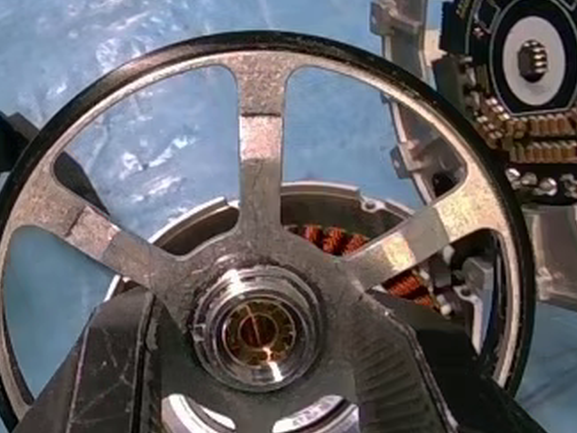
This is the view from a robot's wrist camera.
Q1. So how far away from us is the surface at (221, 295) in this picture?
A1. The surface at (221, 295) sits 9.8 cm from the camera.

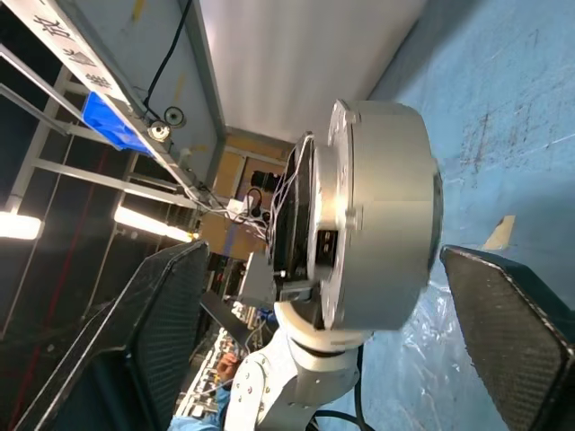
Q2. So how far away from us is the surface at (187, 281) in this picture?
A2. The surface at (187, 281) sits 8.6 cm from the camera.

